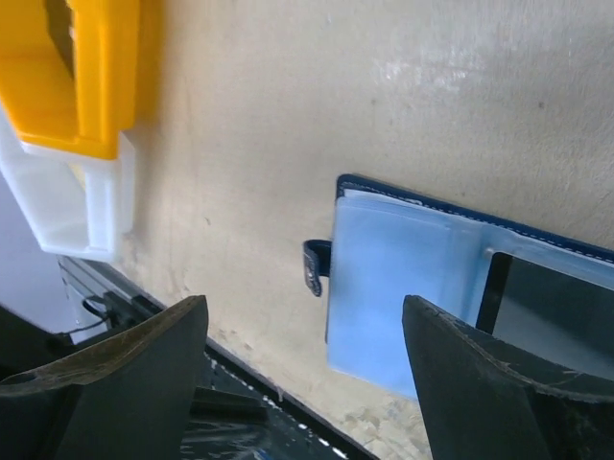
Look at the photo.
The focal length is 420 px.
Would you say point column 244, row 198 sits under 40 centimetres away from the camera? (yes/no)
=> Yes.
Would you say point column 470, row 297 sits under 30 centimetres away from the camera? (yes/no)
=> Yes.
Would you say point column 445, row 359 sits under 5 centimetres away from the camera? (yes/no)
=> No.
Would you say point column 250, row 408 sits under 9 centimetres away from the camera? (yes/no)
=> No.
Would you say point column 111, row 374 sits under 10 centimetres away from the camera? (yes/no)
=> Yes.
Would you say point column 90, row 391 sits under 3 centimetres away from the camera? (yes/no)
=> No.
